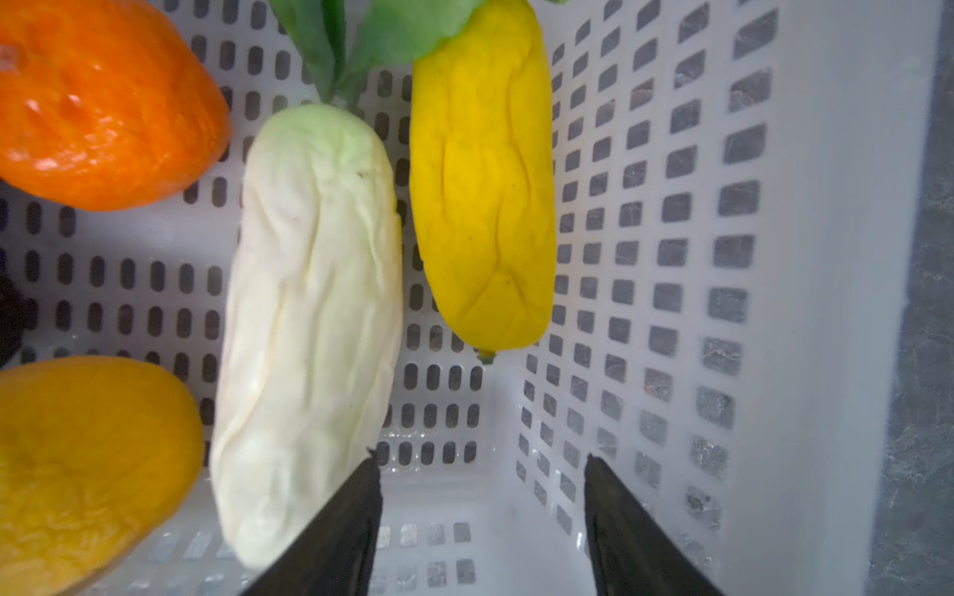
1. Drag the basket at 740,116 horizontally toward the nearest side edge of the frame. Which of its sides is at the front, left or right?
right
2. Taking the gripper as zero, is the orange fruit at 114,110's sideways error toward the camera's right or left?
left
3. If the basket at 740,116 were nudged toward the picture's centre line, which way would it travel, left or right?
left
